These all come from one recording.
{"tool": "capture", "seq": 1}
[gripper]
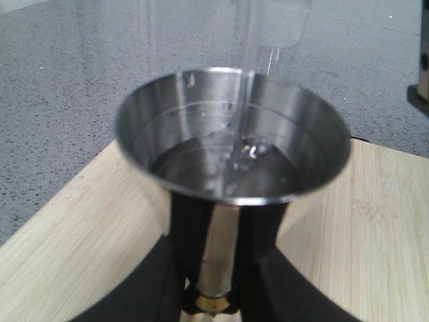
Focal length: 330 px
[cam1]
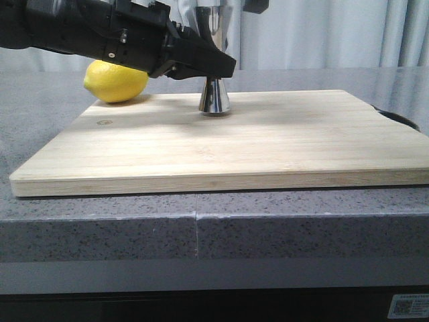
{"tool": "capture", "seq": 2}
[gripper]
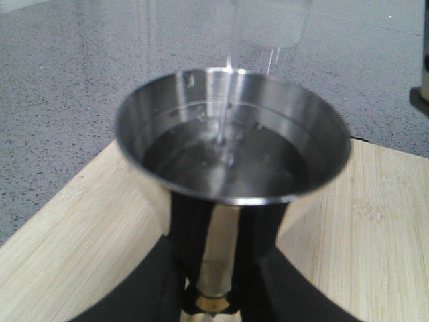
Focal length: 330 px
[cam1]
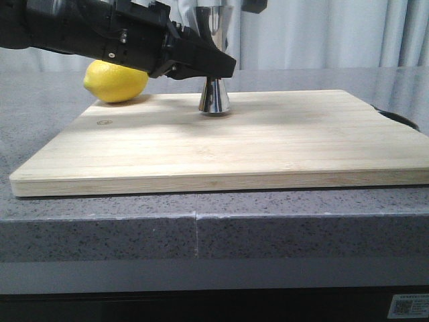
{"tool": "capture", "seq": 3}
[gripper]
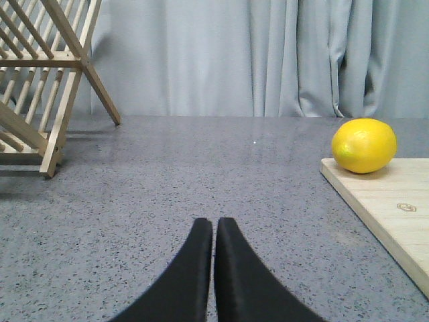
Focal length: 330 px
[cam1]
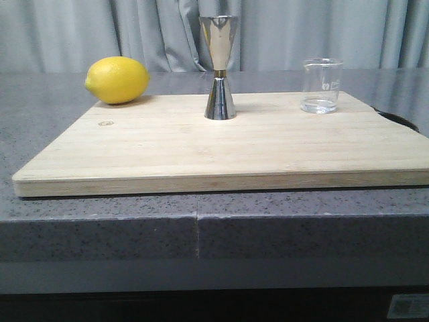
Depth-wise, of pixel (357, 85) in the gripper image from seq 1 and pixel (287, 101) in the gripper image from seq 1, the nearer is pixel (287, 101) in the gripper image from seq 1.
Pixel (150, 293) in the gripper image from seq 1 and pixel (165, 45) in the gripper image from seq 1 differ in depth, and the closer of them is pixel (150, 293) in the gripper image from seq 1.
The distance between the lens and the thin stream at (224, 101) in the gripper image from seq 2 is 10cm.
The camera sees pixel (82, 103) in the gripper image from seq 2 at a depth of 32cm.
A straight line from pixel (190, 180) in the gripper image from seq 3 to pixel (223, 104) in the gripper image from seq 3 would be 37cm long.
